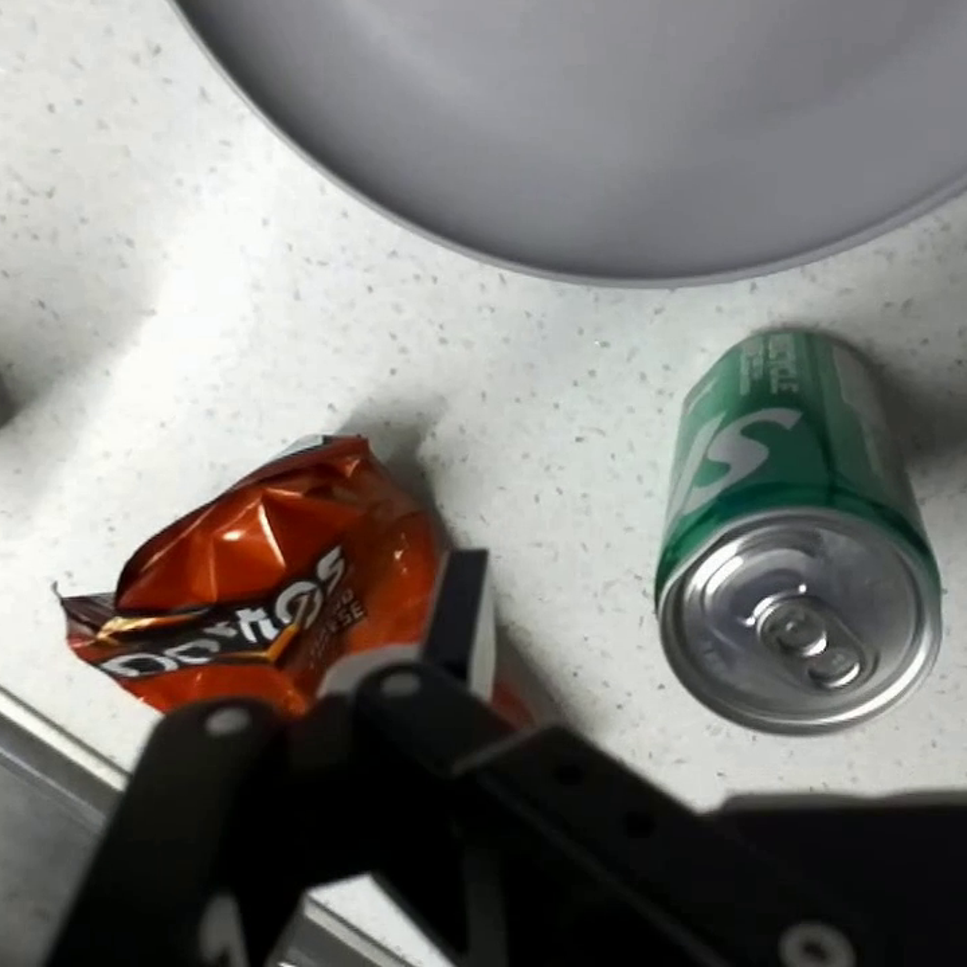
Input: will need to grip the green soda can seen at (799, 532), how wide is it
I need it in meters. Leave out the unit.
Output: 0.053
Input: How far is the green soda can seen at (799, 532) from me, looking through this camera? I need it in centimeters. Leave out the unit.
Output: 18.4
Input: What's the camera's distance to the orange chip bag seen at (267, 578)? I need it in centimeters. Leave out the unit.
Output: 27.5
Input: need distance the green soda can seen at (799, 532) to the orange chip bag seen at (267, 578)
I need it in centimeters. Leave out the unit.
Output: 15.8
